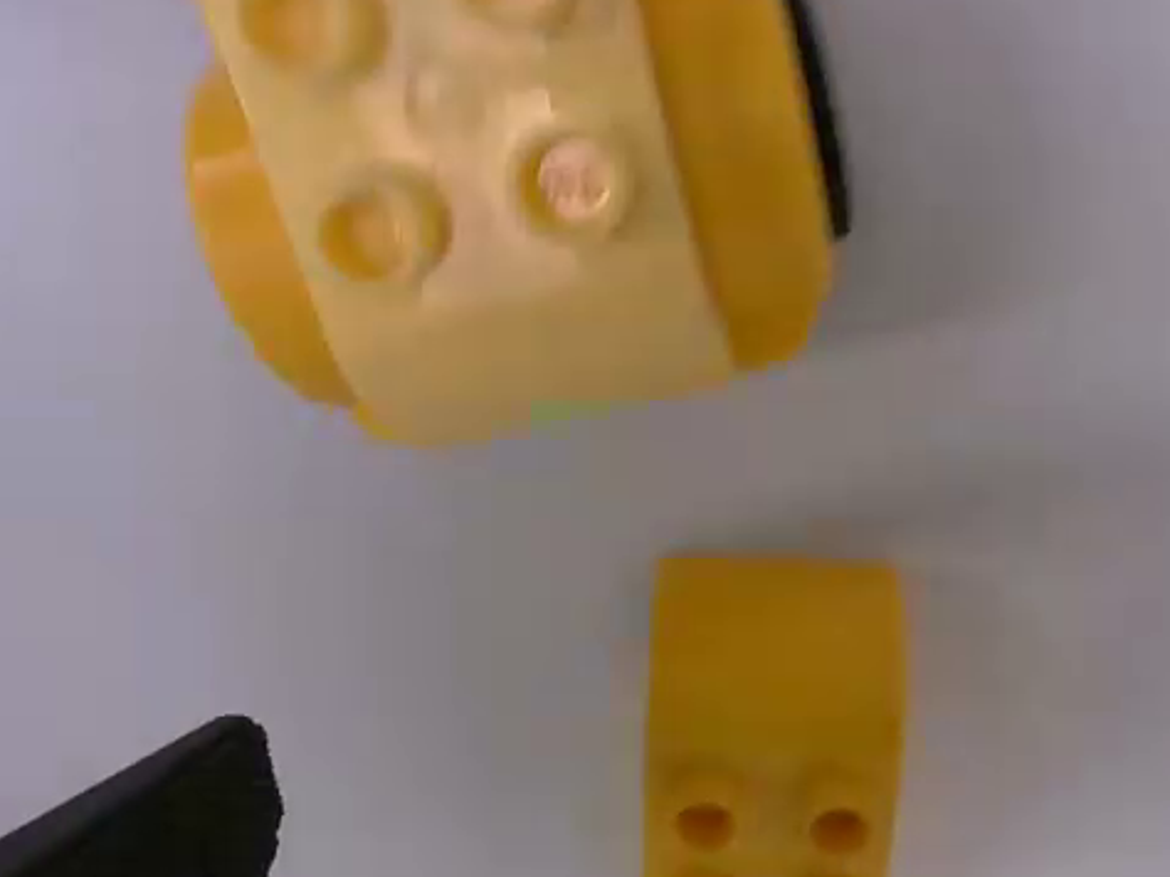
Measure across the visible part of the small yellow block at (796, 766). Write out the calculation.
Physical size ≈ 3.0 cm
Endpoints: (642, 758), (903, 772)
Size in the image = √((903 - 642)² + (772 - 758)²) = 261 px
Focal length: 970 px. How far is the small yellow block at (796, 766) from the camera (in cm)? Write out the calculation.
Distance from the camera = focal length × physical size / size in the image = 970 × 3.0 / 261 = 11.1 cm
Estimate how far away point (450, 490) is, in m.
0.125
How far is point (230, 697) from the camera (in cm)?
13.6
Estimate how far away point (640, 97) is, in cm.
7.1
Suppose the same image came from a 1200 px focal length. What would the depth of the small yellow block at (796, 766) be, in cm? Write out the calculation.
Distance from the camera = focal length × physical size / size in the image = 1200 × 3.0 / 261 = 13.8 cm
